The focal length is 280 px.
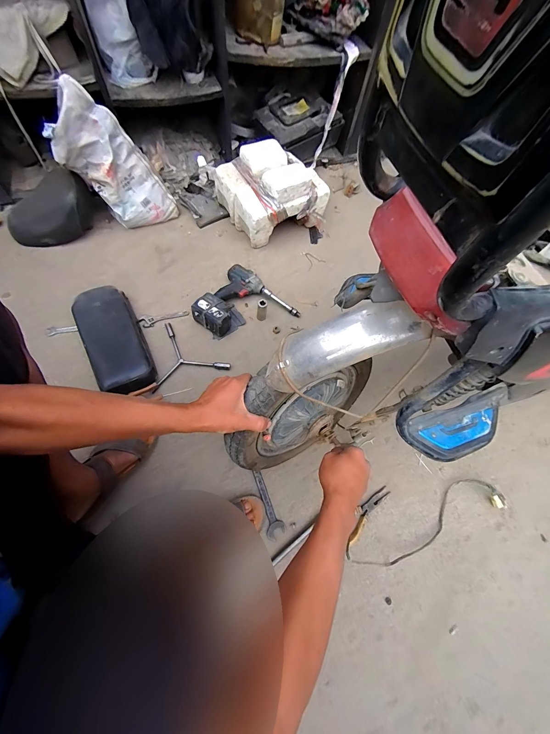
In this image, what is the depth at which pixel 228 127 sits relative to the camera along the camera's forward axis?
3.670ft

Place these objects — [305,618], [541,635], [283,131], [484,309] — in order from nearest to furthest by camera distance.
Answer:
[484,309] < [305,618] < [541,635] < [283,131]

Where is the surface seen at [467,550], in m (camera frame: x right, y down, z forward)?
(0.461, 0.440, 0.659)

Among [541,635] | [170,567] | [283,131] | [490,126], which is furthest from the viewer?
[283,131]

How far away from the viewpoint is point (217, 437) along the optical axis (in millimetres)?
726

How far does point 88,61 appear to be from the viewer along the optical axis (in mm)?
813

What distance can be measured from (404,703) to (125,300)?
1.121m

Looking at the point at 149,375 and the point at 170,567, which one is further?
the point at 149,375

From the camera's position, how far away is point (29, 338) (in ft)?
2.483

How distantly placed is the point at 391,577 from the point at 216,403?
58.6cm

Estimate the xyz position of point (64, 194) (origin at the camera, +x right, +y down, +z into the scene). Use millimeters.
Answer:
(-665, -545, 871)

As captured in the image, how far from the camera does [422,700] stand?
0.538 meters

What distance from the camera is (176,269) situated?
0.923m

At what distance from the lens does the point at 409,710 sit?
1.739 ft

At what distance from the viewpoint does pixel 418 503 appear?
2.276 ft

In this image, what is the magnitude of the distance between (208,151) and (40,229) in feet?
2.181

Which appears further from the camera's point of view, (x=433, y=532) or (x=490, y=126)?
(x=433, y=532)

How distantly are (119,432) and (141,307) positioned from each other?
0.579 metres

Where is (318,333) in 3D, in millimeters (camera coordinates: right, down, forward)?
(60, -46, 383)

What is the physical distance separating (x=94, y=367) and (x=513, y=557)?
3.699ft

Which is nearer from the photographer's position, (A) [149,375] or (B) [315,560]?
(B) [315,560]

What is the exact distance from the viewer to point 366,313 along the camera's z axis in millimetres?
363

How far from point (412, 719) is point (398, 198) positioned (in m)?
0.881
